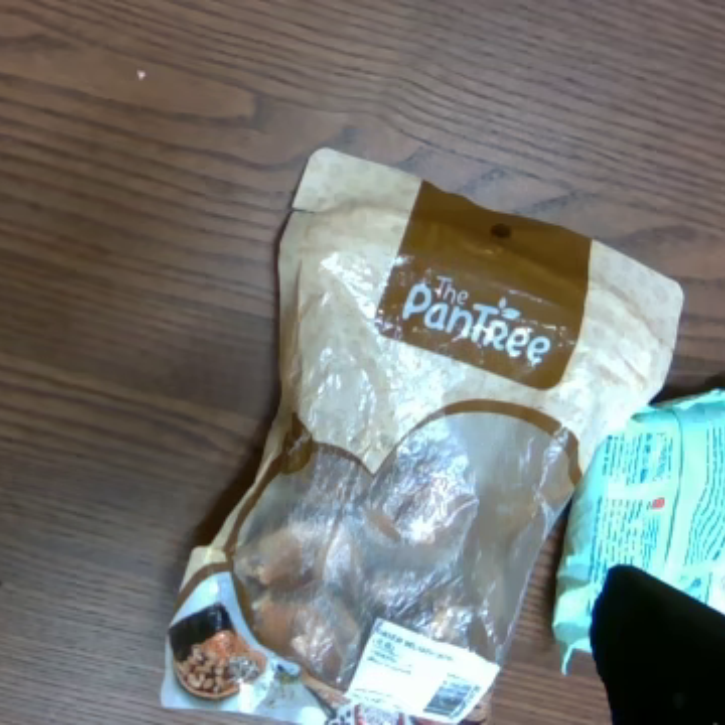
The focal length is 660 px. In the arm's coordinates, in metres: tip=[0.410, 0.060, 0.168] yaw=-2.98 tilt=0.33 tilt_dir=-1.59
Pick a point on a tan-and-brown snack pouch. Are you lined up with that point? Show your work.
Tan-and-brown snack pouch: pixel (478, 331)
Where the gripper would land: (244, 391)
Offset right in the image: about 0.082 m
Offset up in the image: about 0.027 m
Image right, in the arm's axes = (cos(yaw), sin(yaw)) = (cos(-2.98), sin(-2.98)) = (-0.987, -0.161)
Image up, in the arm's axes = (-sin(yaw), cos(yaw)) = (0.161, -0.987)
Move = offset right * image right + offset up * image up = 0.082 * (-0.987, -0.161) + 0.027 * (0.161, -0.987) = (-0.077, -0.040) m
Target = tip + move = (0.410, 0.060) + (-0.077, -0.040) = (0.333, 0.020) m
Distance to move = sqrt((-0.077)^2 + (-0.040)^2) = 0.087 m
Lined up (within 0.02 m)? 0.087 >= 0.02, so no
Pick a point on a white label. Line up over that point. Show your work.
White label: pixel (423, 677)
Where the gripper would land: (244, 391)
Offset right in the image: about 0.068 m
Offset up in the image: about -0.105 m
Image right, in the arm's axes = (cos(yaw), sin(yaw)) = (cos(-2.98), sin(-2.98)) = (-0.987, -0.161)
Image up, in the arm's axes = (-sin(yaw), cos(yaw)) = (0.161, -0.987)
Move = offset right * image right + offset up * image up = 0.068 * (-0.987, -0.161) + (-0.105) * (0.161, -0.987) = (-0.084, 0.093) m
Target = tip + move = (0.410, 0.060) + (-0.084, 0.093) = (0.326, 0.153) m
Distance to move = sqrt((-0.084)^2 + 0.093^2) = 0.125 m
Lined up to begin with (within 0.02 m)? 0.125 >= 0.02, so no
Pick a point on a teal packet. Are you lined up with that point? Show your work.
Teal packet: pixel (669, 496)
Where the gripper would land: (244, 391)
Offset right in the image: about 0.166 m
Offset up in the image: about -0.038 m
Image right, in the arm's axes = (cos(yaw), sin(yaw)) = (cos(-2.98), sin(-2.98)) = (-0.987, -0.161)
Image up, in the arm's axes = (-sin(yaw), cos(yaw)) = (0.161, -0.987)
Move = offset right * image right + offset up * image up = 0.166 * (-0.987, -0.161) + (-0.038) * (0.161, -0.987) = (-0.170, 0.011) m
Target = tip + move = (0.410, 0.060) + (-0.170, 0.011) = (0.240, 0.071) m
Distance to move = sqrt((-0.170)^2 + 0.011^2) = 0.170 m
Lined up (within 0.02 m)? 0.170 >= 0.02, so no
